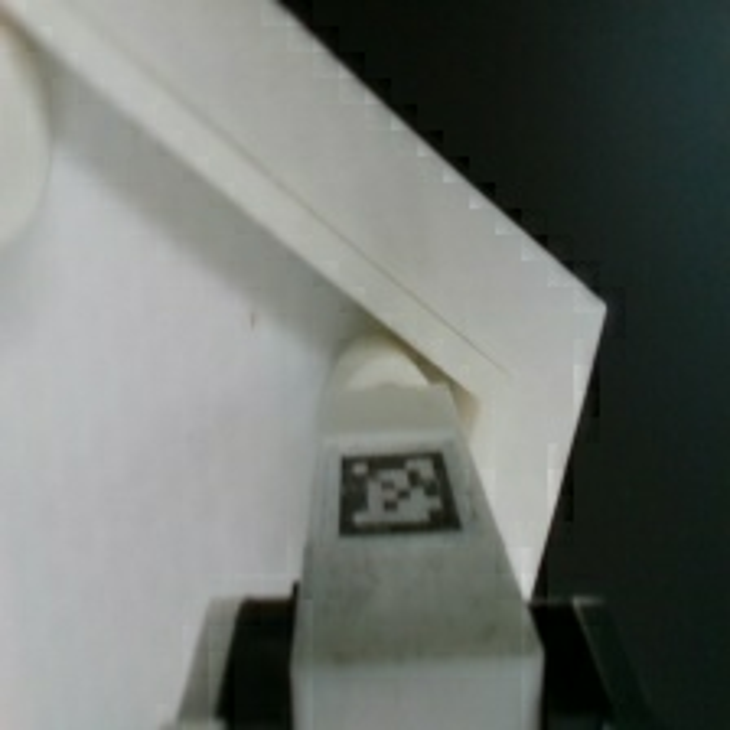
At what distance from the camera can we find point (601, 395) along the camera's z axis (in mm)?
169

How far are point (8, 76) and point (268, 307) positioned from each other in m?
0.07

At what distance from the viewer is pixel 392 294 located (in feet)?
0.42

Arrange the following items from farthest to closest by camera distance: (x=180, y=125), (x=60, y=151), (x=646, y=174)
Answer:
(x=646, y=174) → (x=60, y=151) → (x=180, y=125)

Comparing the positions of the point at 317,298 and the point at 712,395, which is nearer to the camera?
the point at 317,298

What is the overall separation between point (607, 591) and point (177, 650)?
0.460ft

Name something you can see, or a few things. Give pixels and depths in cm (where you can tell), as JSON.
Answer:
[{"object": "corner socket", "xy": [470, 408], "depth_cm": 13.7}, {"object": "leg", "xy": [399, 490]}]

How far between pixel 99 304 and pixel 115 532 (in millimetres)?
38

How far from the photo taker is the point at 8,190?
0.434ft

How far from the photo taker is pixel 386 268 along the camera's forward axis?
0.421ft

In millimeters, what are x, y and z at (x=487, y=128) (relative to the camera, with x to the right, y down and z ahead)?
(35, -39, 155)

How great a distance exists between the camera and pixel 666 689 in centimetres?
18.3

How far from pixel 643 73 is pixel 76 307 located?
0.566ft

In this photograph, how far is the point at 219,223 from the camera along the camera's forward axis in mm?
147

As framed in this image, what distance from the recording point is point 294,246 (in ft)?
0.41

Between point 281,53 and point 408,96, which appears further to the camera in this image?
point 408,96

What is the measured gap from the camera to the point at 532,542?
0.14 metres

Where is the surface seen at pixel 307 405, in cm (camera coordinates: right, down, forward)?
(-1.9, 0.8, 15.5)
